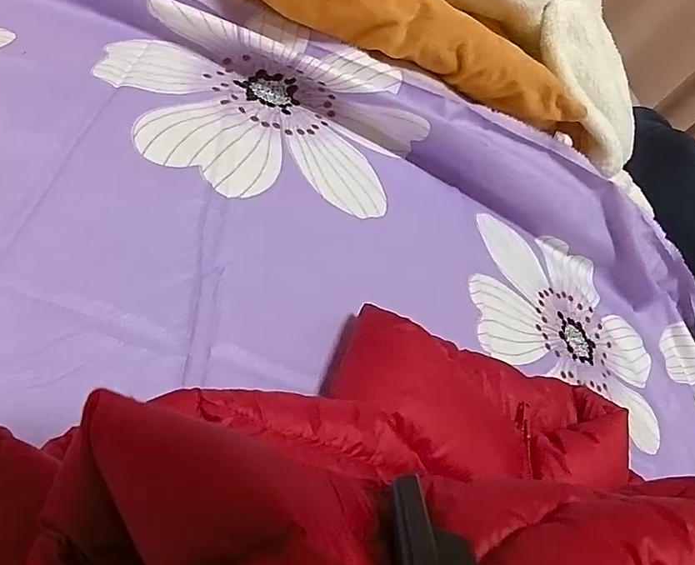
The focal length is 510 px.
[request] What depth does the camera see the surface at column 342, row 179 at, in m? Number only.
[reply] 0.340
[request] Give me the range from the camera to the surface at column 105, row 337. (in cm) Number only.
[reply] 18.8
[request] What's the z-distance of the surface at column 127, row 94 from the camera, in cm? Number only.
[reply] 28.0
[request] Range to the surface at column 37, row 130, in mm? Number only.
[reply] 229
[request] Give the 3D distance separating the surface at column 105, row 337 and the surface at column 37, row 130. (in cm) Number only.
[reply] 13.1
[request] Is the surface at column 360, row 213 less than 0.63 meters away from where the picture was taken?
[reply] Yes.
